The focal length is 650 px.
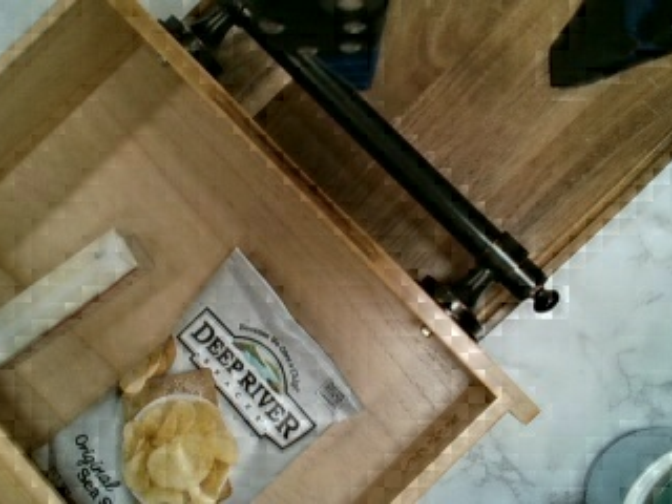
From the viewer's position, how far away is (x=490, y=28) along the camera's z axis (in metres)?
0.455

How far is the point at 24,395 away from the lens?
0.447 meters

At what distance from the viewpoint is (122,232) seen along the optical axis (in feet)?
1.485

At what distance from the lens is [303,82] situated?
393 millimetres

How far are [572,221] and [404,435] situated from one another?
0.598ft

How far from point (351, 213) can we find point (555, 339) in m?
0.164

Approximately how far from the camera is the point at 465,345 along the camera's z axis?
0.347 m

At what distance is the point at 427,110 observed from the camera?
0.455m

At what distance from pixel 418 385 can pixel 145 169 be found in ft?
0.786

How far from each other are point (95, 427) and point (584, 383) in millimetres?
321

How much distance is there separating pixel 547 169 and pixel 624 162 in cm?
5.1

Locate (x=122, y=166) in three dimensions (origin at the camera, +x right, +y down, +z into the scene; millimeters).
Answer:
(-150, -60, 456)

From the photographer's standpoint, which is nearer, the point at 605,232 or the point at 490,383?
the point at 490,383

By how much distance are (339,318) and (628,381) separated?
0.653 ft

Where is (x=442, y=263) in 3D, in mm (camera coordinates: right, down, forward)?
(73, 8, 445)

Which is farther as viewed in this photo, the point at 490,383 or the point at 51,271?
the point at 51,271

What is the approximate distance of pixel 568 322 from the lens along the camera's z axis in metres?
0.445

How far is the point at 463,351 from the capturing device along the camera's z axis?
0.347 metres

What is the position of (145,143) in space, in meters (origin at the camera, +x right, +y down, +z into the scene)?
(-0.134, -0.076, 0.456)

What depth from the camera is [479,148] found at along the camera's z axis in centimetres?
44.9
